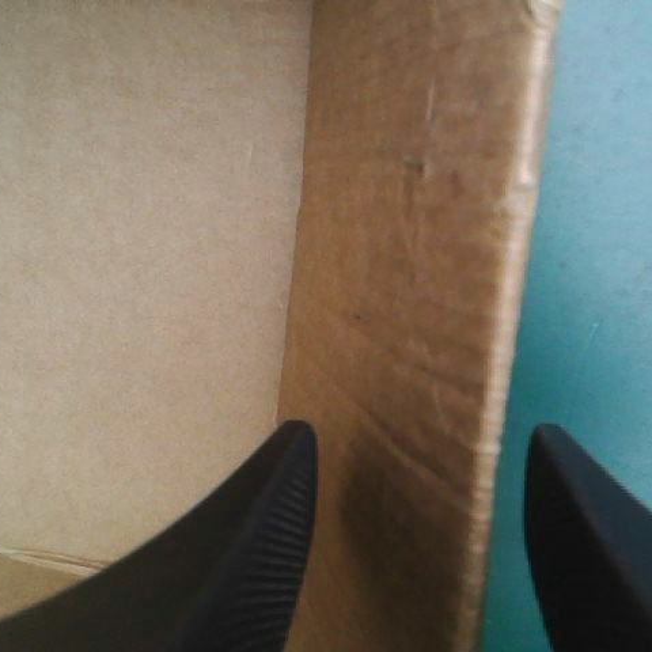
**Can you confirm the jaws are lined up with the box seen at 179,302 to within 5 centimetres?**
No

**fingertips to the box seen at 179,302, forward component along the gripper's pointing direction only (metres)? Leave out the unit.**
0.079

